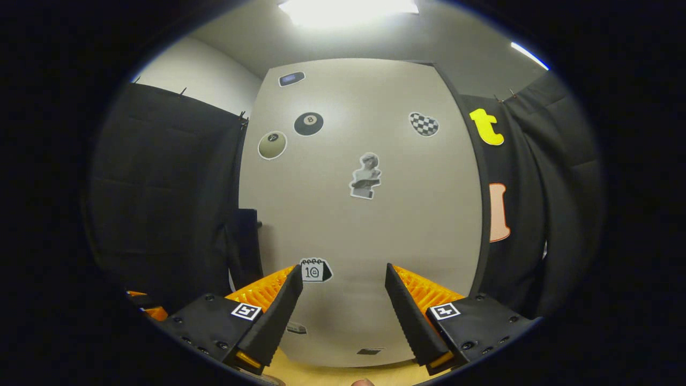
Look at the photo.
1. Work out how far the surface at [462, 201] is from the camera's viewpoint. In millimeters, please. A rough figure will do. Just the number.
191
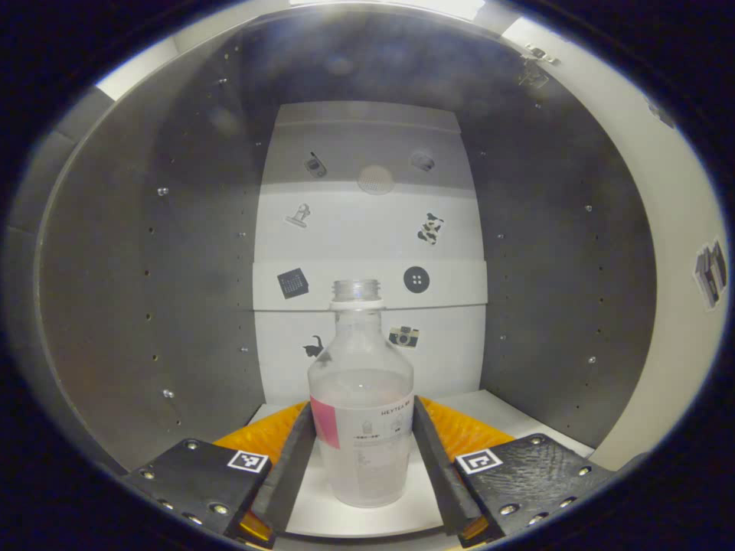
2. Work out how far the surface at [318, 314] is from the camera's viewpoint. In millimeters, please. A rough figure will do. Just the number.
353
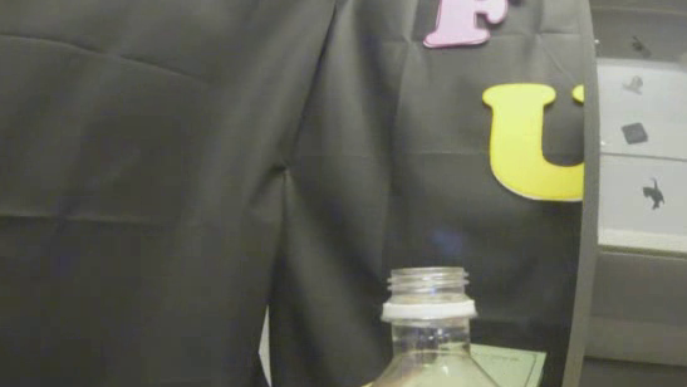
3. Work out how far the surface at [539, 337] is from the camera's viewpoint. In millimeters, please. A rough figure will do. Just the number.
679
